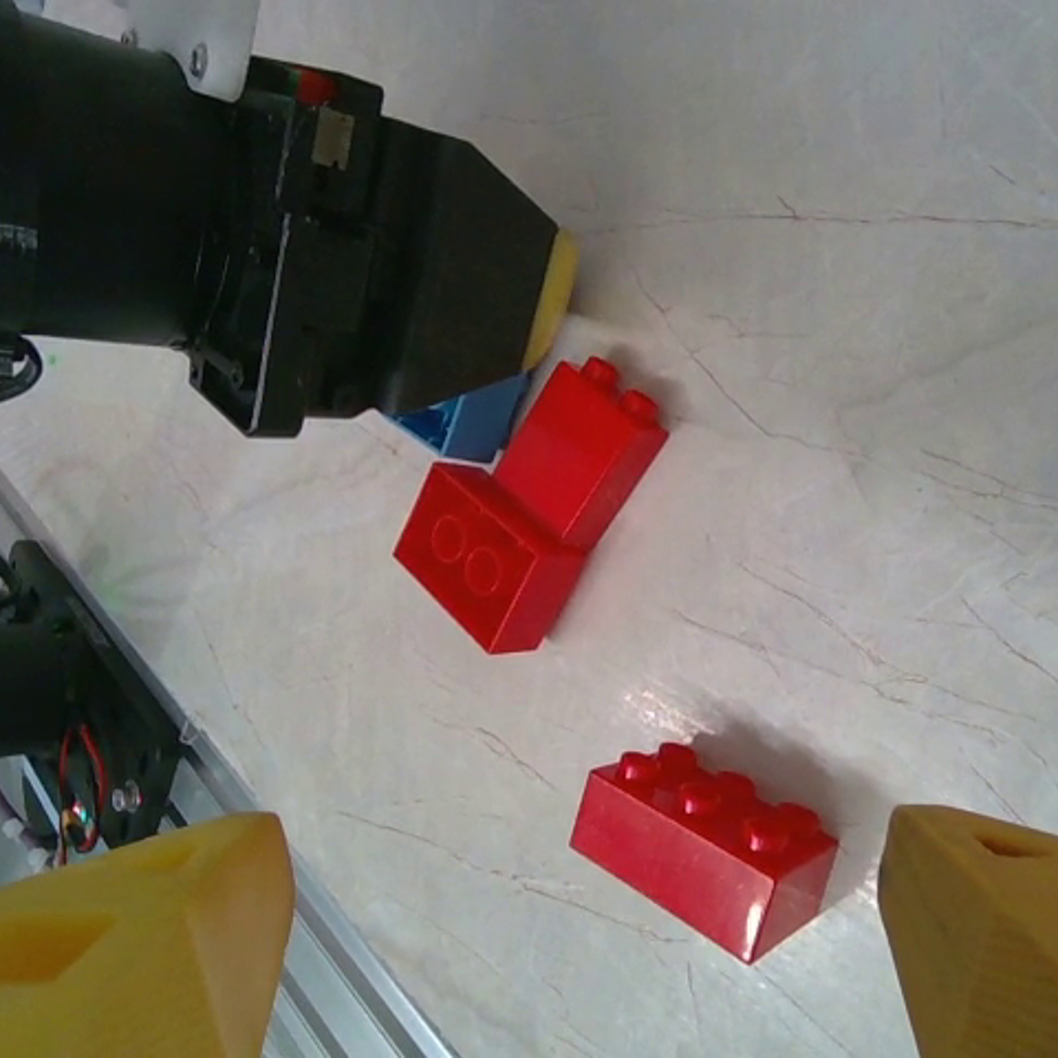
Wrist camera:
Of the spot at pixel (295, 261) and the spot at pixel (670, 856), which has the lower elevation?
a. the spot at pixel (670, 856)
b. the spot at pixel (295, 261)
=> a
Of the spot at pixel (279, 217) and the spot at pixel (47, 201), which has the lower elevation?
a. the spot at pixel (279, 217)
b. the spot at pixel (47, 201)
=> a
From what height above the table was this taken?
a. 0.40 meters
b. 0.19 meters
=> b
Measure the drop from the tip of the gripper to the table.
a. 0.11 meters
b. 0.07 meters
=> a
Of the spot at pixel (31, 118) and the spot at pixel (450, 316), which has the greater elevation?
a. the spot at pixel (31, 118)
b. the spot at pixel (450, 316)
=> a
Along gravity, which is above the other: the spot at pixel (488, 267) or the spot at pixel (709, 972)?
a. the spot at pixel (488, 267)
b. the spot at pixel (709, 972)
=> a
